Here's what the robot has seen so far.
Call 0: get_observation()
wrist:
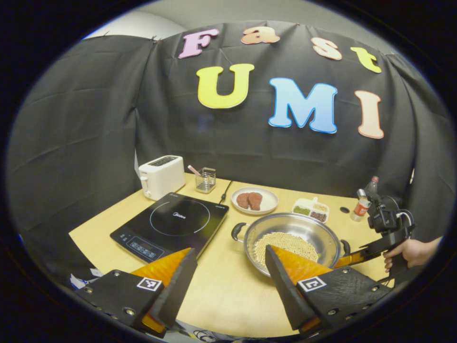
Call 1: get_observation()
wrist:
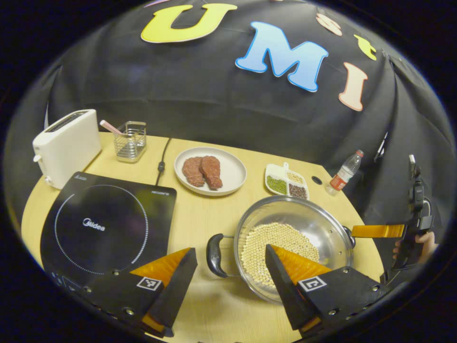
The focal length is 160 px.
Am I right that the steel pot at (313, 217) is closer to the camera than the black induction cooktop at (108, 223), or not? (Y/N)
N
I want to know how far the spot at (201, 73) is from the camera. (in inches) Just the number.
18
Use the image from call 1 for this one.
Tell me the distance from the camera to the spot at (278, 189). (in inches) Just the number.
18
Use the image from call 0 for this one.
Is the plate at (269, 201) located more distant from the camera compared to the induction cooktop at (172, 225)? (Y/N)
Y
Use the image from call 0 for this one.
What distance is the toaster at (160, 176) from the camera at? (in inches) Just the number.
25
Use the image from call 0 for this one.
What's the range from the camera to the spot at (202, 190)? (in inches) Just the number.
30
